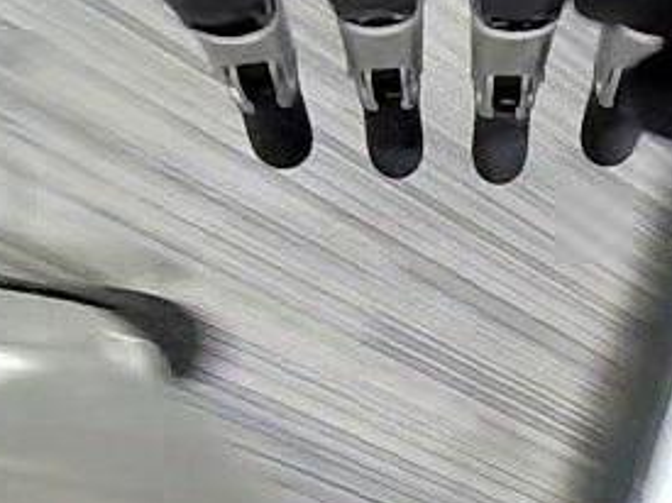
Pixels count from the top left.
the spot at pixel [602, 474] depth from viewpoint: 67.5 cm
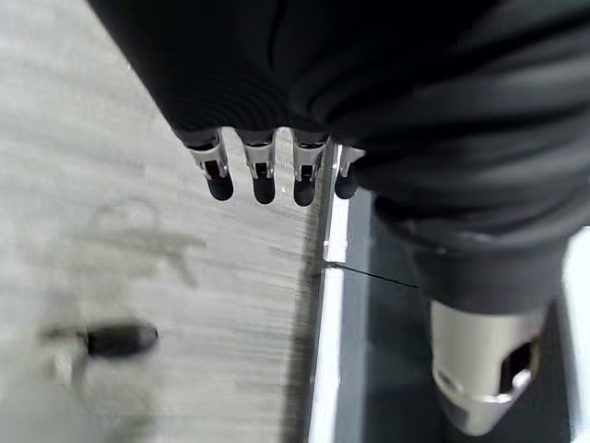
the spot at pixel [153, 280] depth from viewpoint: 56.2 cm
